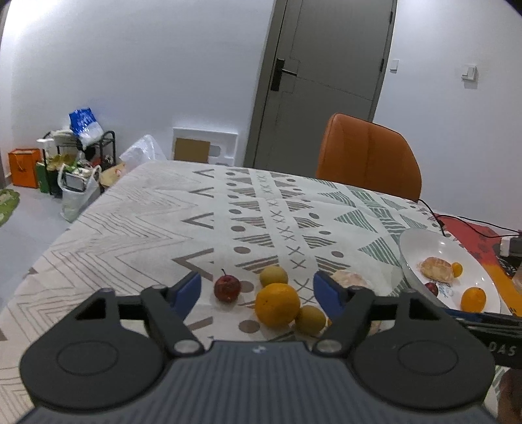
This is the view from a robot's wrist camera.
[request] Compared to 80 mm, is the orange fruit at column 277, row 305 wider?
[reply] No.
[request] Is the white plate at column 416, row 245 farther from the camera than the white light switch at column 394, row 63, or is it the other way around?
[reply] The white light switch.
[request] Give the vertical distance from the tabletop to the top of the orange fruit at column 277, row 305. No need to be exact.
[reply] ~30 mm.
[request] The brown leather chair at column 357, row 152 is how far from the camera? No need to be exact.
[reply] ~764 mm.
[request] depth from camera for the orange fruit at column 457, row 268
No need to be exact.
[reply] ~285 mm.
